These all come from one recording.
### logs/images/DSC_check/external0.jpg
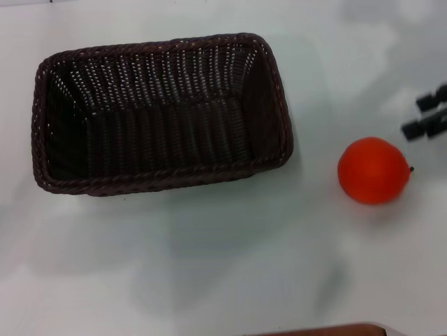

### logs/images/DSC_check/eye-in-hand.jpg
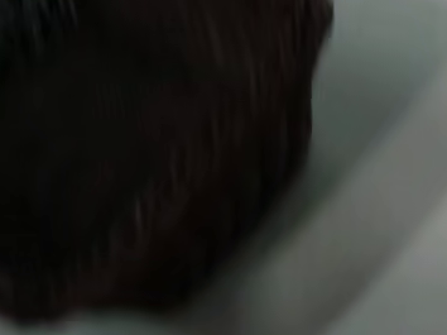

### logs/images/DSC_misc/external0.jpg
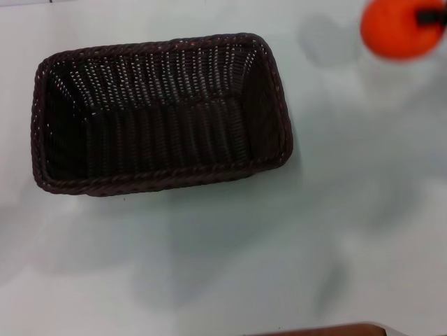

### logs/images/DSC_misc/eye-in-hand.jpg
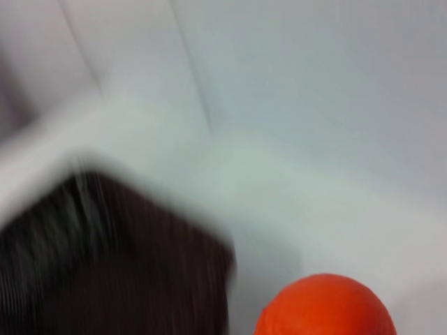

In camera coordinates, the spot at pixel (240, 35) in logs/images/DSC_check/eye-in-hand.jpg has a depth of 0.40 m.
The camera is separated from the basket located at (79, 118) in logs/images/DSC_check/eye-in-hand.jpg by 0.46 m.
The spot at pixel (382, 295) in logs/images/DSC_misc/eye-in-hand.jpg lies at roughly 0.43 m from the camera.
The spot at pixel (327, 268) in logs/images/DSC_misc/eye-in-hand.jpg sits 0.47 m from the camera.
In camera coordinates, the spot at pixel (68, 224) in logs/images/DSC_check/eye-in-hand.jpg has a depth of 0.41 m.
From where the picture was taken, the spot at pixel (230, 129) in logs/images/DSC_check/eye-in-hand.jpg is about 0.33 m away.
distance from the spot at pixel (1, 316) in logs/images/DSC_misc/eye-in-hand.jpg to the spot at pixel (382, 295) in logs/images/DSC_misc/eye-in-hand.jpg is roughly 0.42 m
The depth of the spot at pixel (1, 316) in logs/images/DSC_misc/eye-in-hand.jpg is 0.48 m.
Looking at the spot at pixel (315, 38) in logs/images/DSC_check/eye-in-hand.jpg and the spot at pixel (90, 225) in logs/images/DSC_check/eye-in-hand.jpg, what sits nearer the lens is the spot at pixel (315, 38) in logs/images/DSC_check/eye-in-hand.jpg.
